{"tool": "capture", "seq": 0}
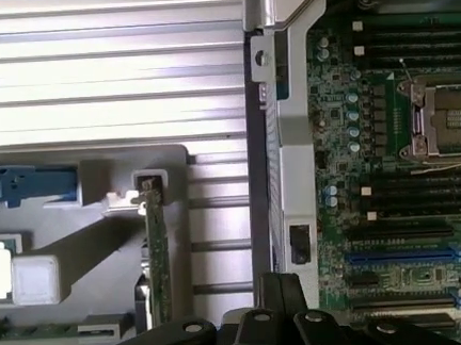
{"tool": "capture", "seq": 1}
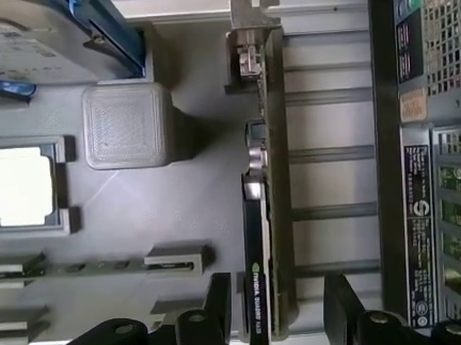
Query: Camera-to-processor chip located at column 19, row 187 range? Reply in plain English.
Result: Estimated at 0.271 m.
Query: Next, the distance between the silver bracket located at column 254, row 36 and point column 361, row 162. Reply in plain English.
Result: Around 0.142 m, point to point.
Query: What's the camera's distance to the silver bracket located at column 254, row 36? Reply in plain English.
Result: 0.177 m from the camera.
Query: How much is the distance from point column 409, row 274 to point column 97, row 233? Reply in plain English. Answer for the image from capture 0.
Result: Around 0.260 m.
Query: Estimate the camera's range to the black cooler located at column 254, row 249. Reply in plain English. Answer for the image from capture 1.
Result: Somewhere near 0.209 m.
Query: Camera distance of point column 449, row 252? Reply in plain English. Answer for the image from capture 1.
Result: 0.249 m or so.
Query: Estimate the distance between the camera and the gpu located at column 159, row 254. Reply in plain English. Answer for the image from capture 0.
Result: Close to 0.332 m.
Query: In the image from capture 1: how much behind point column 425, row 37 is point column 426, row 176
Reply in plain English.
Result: Roughly 0.045 m.
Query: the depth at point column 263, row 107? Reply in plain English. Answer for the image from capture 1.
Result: 0.205 m or so.
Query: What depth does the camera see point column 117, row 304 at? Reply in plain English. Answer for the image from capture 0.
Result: Depth: 0.385 m.
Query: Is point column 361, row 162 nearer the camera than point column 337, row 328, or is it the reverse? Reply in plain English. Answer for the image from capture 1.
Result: Should be point column 337, row 328.
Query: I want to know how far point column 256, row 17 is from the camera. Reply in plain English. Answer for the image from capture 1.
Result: About 0.158 m.
